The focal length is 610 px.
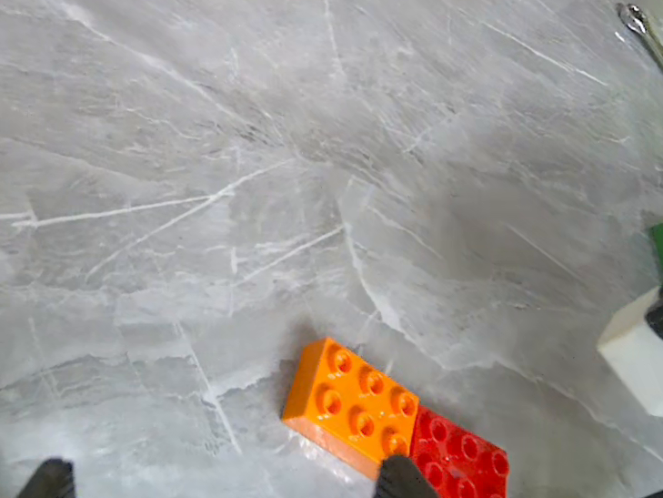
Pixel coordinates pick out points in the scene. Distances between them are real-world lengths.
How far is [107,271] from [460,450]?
0.524ft

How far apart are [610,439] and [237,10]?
28.7 centimetres

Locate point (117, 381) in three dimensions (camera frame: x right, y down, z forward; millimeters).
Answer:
(-80, 45, 226)

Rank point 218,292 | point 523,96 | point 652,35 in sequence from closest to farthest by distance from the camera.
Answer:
point 218,292
point 523,96
point 652,35

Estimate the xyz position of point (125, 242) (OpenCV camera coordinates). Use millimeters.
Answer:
(-84, -2, 242)

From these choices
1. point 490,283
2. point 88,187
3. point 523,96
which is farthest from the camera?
point 523,96

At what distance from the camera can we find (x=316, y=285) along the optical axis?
290 mm

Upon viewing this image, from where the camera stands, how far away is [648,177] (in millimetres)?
483

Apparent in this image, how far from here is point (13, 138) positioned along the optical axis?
0.226 metres

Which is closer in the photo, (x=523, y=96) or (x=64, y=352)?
(x=64, y=352)

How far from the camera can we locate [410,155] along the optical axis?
35.3 cm

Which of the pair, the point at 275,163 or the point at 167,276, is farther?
the point at 275,163

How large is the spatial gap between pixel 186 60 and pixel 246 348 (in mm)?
131

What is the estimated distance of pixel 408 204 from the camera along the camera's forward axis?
34.0 centimetres

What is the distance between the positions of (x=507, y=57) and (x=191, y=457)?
1.091 feet

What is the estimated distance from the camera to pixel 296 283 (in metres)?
0.284

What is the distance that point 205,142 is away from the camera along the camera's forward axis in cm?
27.8

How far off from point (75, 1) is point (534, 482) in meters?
0.302

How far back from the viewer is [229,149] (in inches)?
11.20

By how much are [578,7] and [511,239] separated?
24.9 centimetres

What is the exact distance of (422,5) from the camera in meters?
0.406

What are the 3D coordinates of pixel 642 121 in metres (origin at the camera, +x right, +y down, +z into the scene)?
(0.232, -0.095, 0.508)

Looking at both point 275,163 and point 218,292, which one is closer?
point 218,292
